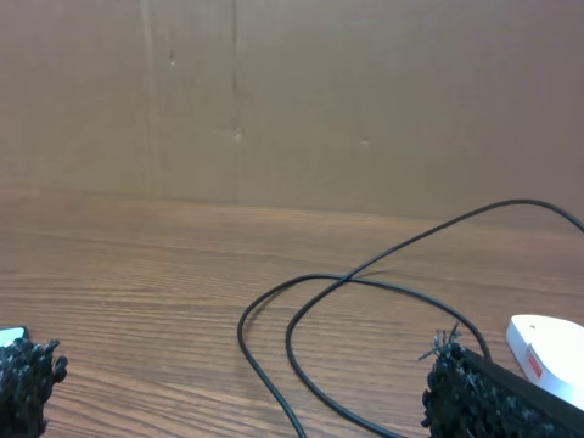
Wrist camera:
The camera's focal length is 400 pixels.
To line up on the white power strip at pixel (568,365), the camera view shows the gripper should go down.
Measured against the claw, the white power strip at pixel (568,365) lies right.
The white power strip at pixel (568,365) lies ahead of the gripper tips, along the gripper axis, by 13 centimeters.
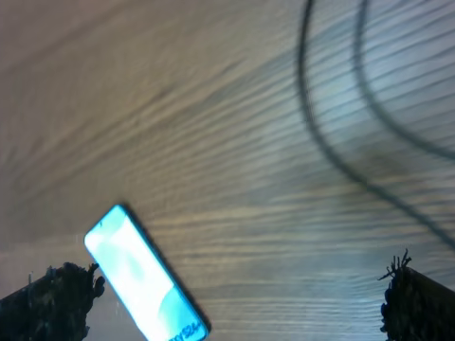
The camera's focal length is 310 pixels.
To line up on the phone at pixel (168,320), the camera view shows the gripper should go down.
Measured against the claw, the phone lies left.
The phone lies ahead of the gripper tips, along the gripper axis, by 14 centimeters.
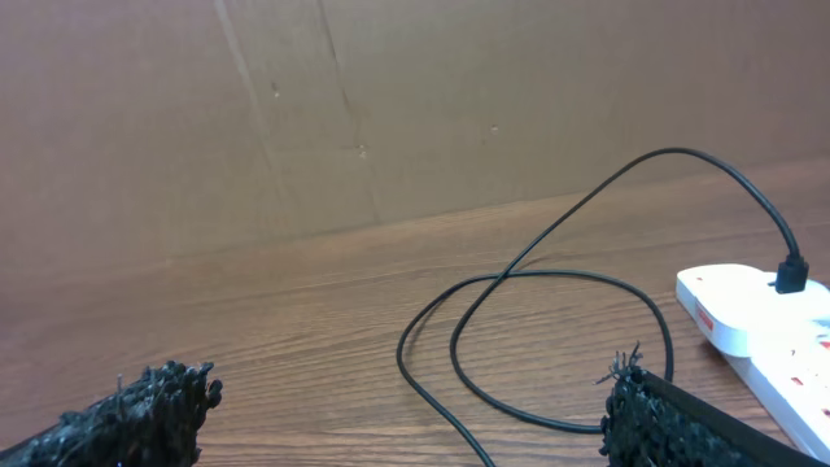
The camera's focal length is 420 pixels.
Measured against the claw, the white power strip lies right.
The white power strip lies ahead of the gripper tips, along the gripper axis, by 14 centimeters.
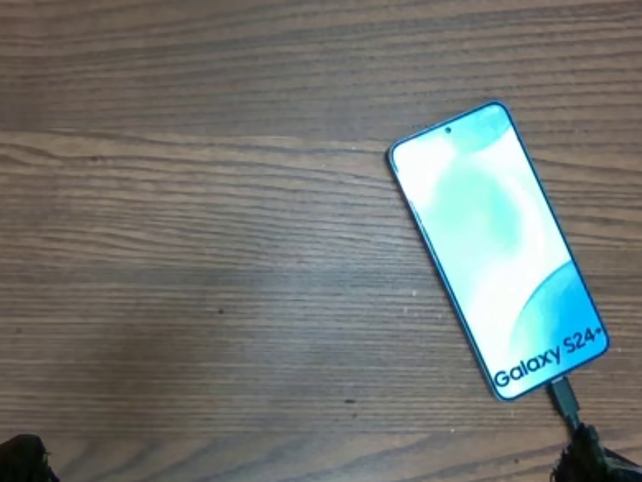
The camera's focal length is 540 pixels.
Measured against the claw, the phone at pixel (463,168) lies right.
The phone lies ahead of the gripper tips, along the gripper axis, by 22 centimeters.
